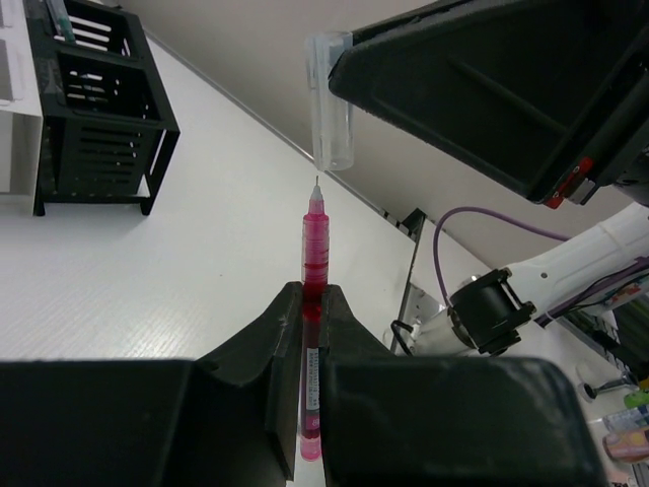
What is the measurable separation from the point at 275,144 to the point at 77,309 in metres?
0.417

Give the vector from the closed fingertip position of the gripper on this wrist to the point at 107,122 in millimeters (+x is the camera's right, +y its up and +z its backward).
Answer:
(-181, 124, -185)

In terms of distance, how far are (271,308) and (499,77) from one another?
0.321ft

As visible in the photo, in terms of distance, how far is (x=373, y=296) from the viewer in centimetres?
58.0

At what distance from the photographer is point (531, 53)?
0.386ft

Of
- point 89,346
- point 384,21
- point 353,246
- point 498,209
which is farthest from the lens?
point 498,209

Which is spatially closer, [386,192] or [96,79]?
[96,79]

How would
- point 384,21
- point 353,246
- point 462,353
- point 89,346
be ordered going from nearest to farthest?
point 384,21
point 89,346
point 462,353
point 353,246

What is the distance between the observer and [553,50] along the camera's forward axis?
0.387 ft

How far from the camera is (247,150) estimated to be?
2.042 feet

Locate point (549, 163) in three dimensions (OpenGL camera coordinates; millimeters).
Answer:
(75, 28, -132)

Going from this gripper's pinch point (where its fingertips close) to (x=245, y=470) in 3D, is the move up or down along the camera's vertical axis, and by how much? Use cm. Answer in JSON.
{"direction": "down", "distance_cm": 1.9}

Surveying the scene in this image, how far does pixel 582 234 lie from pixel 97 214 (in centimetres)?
52.8

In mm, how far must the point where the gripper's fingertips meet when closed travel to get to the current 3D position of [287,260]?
384

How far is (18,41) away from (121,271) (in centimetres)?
21.5

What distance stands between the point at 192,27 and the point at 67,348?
24.08 inches

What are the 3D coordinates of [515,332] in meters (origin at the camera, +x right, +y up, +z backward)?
(0.212, -0.094, -0.443)

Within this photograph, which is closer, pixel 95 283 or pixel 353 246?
pixel 95 283

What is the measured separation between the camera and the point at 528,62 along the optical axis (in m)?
0.119

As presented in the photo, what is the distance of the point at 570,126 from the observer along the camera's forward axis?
127mm

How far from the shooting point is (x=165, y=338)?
382 millimetres

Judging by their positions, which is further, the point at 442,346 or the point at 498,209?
the point at 498,209

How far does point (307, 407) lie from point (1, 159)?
342mm

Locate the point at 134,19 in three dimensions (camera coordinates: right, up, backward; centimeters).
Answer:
(-21.5, 25.4, -43.5)

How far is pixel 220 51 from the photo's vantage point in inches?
28.23

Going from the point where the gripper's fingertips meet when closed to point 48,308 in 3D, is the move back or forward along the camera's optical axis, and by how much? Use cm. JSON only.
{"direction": "forward", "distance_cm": 19.2}

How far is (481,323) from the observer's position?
449mm
